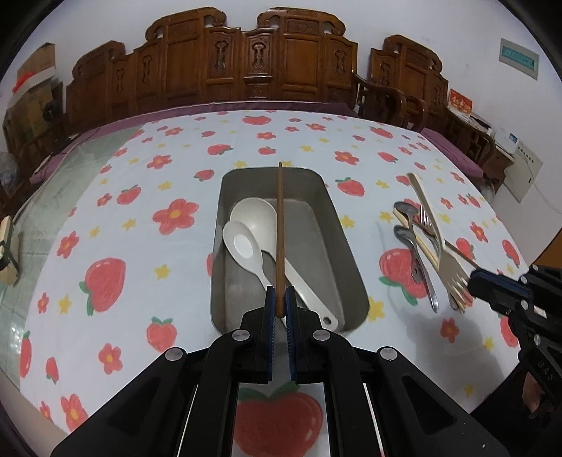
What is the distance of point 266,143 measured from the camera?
0.43 meters

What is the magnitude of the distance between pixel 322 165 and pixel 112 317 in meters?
0.41

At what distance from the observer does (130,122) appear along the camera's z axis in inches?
35.04

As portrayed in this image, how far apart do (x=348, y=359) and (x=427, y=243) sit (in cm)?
29.3

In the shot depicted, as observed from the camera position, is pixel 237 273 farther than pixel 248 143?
No

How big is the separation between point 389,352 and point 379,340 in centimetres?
14.8

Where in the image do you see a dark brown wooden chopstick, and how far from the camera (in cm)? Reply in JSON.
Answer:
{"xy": [280, 232], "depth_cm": 16.5}

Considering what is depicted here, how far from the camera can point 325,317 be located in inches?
7.43

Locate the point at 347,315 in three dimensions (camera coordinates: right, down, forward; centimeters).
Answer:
(6.6, 7.5, 19.7)

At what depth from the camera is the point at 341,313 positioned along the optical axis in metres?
0.20

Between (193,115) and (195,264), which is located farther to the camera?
(193,115)

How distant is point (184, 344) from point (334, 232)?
191 millimetres

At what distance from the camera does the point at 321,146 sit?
437 millimetres

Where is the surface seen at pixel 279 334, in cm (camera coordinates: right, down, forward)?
(-0.1, 8.9, 18.9)

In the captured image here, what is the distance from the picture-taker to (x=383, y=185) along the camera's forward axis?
360 millimetres

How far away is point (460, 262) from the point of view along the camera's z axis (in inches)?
10.05

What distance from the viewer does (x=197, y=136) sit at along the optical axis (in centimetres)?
44.9

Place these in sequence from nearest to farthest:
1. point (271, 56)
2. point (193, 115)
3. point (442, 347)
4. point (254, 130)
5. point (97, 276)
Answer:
point (442, 347) < point (97, 276) < point (254, 130) < point (193, 115) < point (271, 56)

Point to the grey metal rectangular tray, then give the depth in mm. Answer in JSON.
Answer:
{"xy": [343, 244], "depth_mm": 205}
